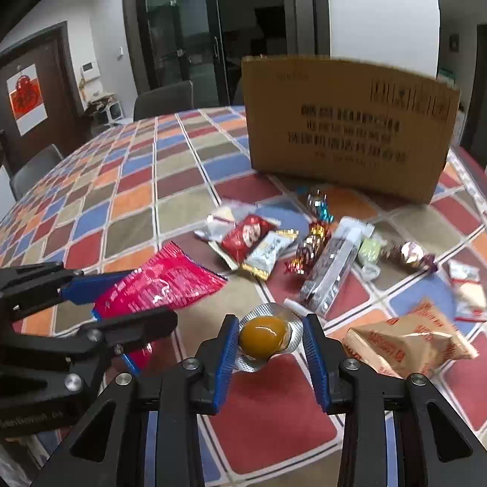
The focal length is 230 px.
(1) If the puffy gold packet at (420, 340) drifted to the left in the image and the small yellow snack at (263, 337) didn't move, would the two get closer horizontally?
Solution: yes
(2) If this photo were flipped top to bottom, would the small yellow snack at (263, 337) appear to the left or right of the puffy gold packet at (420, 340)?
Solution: left
